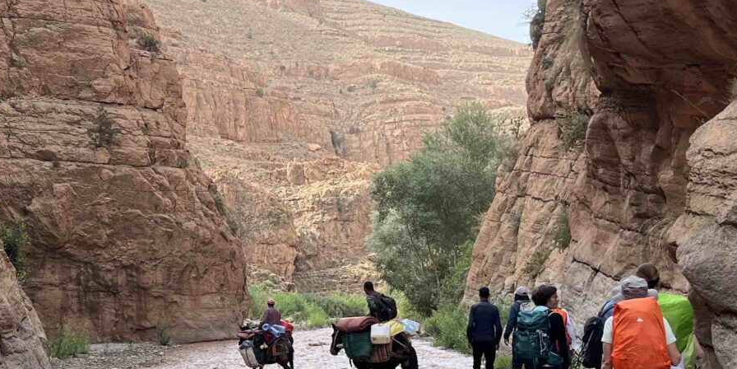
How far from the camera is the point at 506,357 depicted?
664 inches

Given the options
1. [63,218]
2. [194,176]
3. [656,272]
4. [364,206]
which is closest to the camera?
[656,272]

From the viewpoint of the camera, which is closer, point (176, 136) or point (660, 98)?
point (660, 98)

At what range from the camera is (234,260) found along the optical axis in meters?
33.0

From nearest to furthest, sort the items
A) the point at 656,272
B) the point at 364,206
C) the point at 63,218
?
the point at 656,272
the point at 63,218
the point at 364,206

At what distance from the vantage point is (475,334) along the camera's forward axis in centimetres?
1233

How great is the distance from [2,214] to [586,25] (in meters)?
20.8

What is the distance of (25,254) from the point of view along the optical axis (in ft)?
88.5

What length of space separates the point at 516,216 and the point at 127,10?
800 inches

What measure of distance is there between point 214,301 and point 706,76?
23.3 meters

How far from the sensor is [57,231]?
90.1 ft

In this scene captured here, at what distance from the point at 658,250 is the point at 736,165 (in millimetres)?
4497

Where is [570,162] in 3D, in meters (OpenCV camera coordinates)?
(5.00, -0.54, 20.26)

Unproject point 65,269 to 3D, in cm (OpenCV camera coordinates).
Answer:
(-1014, 286, 2793)

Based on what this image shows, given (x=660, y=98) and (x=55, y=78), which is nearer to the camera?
(x=660, y=98)

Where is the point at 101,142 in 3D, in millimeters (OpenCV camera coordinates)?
(-9219, -1461, 28856)

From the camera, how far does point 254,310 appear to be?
38.4 meters

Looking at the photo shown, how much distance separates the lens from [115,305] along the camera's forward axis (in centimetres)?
2879

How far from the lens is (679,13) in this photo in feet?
34.5

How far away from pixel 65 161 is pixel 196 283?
647cm

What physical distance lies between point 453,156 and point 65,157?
53.3 ft

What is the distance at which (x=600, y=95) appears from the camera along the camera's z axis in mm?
15038

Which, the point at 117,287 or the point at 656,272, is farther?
the point at 117,287
